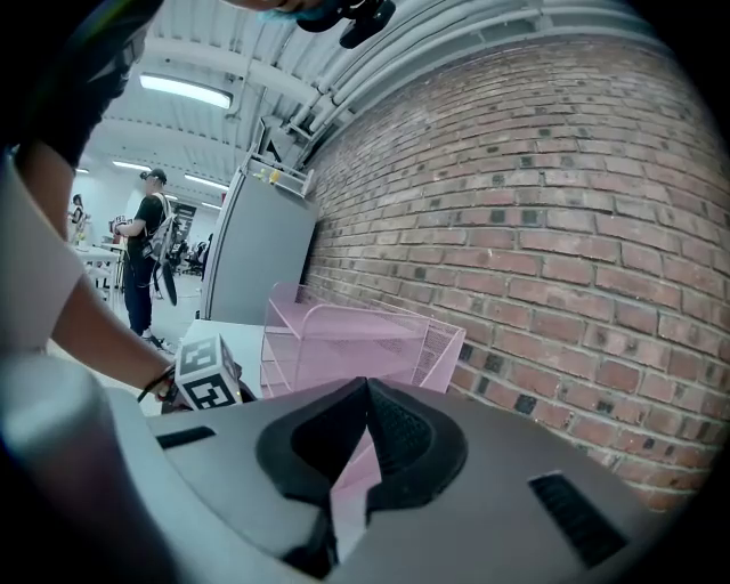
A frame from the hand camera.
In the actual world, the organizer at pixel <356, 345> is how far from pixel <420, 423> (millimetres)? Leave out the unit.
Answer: 208
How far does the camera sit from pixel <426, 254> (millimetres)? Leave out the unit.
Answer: 496
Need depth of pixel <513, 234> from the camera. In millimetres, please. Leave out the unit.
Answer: 319
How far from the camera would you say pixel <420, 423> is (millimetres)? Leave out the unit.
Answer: 61
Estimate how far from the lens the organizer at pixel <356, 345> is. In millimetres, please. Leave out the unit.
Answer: 264
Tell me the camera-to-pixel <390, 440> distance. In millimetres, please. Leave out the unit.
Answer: 77
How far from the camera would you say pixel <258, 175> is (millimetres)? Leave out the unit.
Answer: 931
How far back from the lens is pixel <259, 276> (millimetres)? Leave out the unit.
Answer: 885
